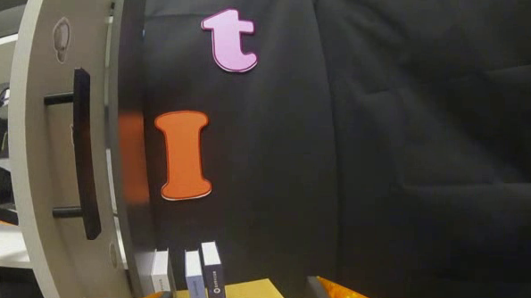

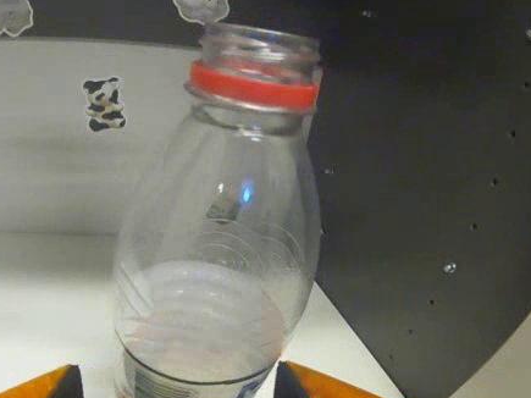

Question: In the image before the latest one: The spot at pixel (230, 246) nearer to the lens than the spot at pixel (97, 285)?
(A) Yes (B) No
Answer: (B) No

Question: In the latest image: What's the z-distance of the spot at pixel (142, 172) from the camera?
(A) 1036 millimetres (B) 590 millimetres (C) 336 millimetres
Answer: (C) 336 millimetres

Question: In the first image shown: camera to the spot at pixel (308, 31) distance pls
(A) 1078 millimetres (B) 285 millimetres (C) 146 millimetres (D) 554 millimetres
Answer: (A) 1078 millimetres

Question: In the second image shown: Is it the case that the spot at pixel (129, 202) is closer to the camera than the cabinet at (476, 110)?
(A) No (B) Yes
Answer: (A) No

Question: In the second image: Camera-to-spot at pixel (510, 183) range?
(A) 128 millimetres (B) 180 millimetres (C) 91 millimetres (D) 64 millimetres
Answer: (B) 180 millimetres

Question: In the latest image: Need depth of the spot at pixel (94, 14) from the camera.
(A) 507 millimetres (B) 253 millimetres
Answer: (B) 253 millimetres

